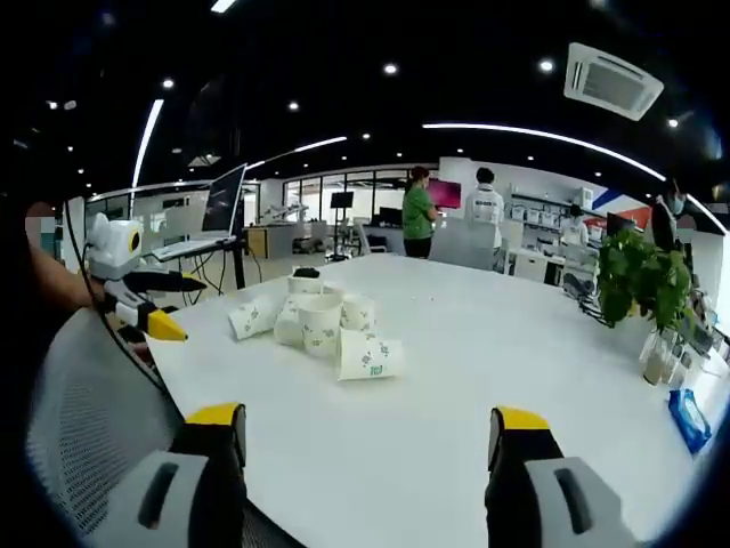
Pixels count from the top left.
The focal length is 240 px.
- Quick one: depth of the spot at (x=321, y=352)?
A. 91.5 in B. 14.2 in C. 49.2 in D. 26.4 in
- B
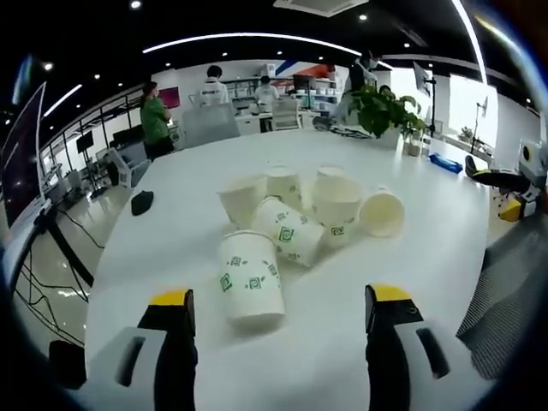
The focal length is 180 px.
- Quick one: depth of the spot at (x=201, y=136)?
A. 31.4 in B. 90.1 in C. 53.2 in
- C
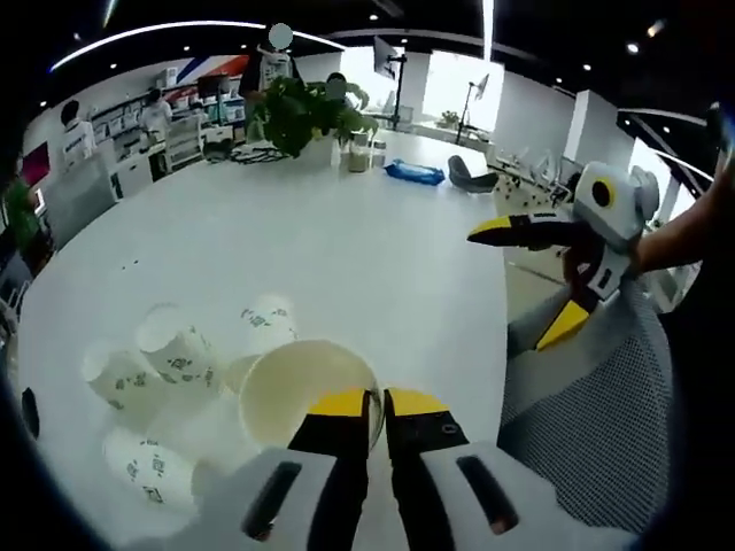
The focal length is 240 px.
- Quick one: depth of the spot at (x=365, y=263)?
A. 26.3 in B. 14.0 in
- B
